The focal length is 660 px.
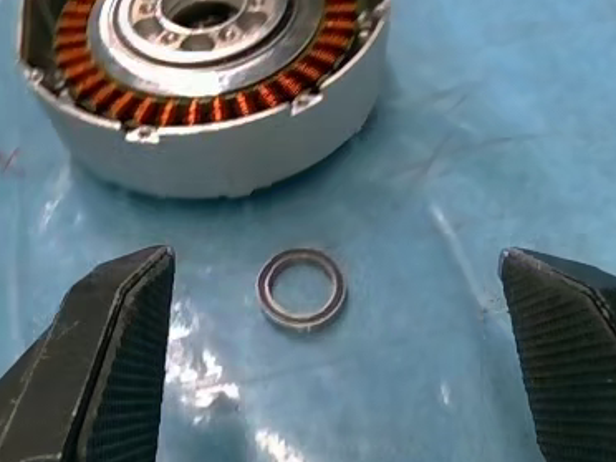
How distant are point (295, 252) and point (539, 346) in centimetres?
7.2

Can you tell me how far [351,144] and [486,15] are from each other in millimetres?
67

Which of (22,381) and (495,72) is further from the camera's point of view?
(495,72)

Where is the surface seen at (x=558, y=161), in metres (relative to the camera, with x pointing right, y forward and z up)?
(0.066, 0.174, 0.018)

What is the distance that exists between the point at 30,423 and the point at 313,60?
0.114 m

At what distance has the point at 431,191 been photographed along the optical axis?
17.0 cm

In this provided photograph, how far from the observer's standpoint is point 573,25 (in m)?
0.201

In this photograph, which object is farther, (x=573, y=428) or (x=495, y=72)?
(x=495, y=72)

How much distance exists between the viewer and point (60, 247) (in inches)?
6.41

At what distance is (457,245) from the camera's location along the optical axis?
0.161 meters

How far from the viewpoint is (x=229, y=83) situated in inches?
5.92

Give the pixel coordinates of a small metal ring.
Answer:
(303, 290)

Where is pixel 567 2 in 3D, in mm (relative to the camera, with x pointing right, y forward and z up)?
(82, 207, 72)

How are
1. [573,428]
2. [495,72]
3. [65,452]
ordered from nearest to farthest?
[65,452] → [573,428] → [495,72]

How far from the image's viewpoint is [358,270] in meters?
0.158

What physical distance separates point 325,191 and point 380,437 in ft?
0.207

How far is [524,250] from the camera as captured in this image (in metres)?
0.104

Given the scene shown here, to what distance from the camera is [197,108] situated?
0.484 feet
